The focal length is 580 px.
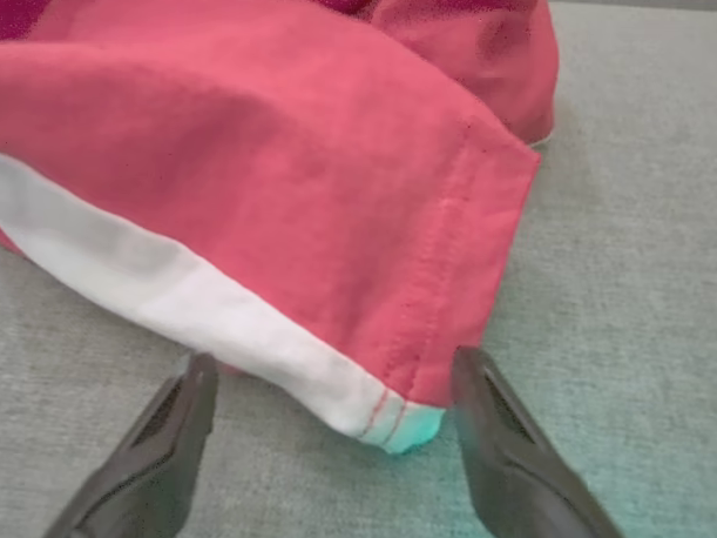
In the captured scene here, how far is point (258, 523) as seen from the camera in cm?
11.5

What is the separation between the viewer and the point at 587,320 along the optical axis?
0.153 metres

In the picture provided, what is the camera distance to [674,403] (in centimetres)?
13.8

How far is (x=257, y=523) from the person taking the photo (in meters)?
0.115

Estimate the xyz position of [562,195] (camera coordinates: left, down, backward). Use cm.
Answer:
(-6.3, -2.2, -18.6)

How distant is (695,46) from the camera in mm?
277

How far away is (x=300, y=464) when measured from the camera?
0.124 metres

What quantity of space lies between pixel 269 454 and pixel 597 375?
8.1cm

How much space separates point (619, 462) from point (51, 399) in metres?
0.130

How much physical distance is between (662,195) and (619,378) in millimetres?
75

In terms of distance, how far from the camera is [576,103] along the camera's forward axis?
9.05 inches

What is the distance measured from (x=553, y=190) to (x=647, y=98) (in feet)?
0.266

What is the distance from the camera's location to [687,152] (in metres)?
0.207

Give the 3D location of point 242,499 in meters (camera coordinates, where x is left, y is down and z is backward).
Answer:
(0.025, 0.049, -0.119)

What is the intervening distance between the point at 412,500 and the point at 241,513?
0.119 feet

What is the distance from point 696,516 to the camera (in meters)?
0.119

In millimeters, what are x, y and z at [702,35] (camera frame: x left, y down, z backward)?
(-160, -108, -286)
